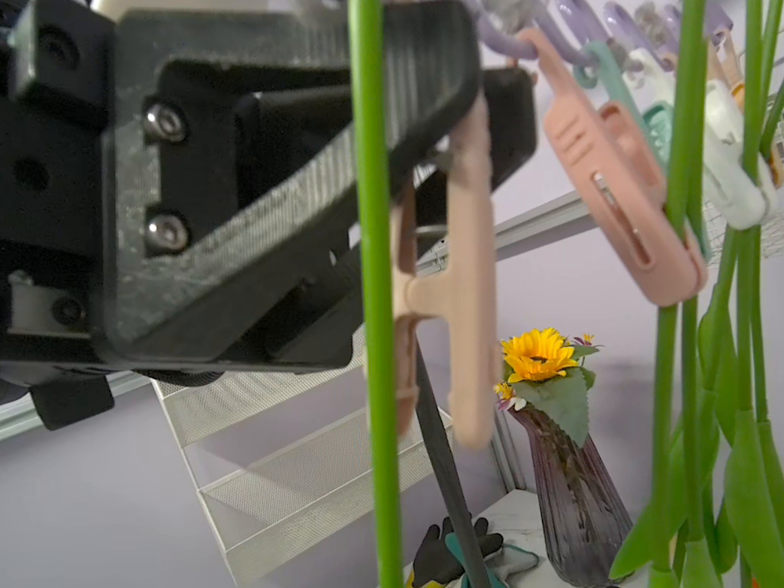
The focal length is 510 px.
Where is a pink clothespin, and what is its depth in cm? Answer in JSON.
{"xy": [598, 143], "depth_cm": 12.3}
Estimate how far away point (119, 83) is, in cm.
9.7
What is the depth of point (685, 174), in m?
0.127
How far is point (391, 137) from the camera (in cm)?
7.5
